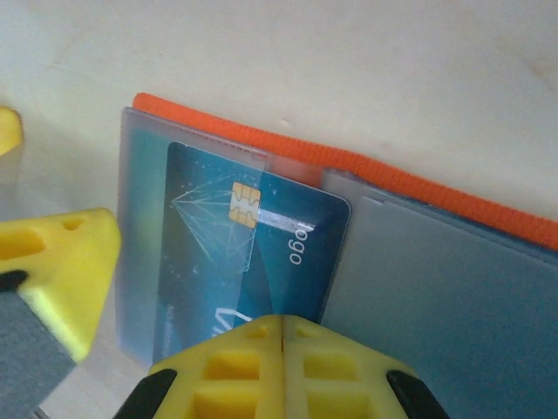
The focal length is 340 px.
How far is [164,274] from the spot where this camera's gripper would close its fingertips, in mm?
50

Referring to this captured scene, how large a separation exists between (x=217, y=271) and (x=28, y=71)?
115 millimetres

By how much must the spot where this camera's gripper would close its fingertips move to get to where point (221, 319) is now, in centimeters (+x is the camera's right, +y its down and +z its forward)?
(-1.9, 0.2, 1.7)

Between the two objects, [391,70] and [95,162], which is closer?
[391,70]

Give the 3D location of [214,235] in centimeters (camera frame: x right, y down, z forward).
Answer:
(-1.9, 0.8, 10.3)

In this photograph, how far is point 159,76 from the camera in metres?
0.10

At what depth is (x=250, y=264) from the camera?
9.9 centimetres

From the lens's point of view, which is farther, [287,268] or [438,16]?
[287,268]

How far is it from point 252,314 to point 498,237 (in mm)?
68

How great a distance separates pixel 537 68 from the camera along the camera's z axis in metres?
0.06

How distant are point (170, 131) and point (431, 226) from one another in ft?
0.25

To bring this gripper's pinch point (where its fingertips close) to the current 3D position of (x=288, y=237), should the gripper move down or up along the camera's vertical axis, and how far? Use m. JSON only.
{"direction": "up", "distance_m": 0.026}

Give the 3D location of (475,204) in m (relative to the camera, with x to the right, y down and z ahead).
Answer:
(0.041, -0.001, 0.071)

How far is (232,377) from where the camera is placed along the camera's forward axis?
7.4 centimetres

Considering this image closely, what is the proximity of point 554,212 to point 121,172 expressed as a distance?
12.3cm

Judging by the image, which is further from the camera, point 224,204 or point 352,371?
point 224,204

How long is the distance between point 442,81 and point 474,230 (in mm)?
31

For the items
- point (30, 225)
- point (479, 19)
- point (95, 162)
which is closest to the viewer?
point (479, 19)

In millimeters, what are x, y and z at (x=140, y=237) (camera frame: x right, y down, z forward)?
(-49, 10, 124)

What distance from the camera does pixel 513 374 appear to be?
0.07 meters

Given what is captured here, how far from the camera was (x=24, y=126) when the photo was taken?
0.487 ft

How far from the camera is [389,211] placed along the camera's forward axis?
7.8 centimetres

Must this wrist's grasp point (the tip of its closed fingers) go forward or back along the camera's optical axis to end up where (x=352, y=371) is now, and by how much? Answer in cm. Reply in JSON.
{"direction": "back", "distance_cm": 2.4}

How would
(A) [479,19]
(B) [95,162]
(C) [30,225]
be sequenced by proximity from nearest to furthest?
(A) [479,19], (C) [30,225], (B) [95,162]

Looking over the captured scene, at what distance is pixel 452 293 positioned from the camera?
0.08m

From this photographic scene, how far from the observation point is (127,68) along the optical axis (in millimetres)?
110

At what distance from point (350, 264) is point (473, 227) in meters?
0.03
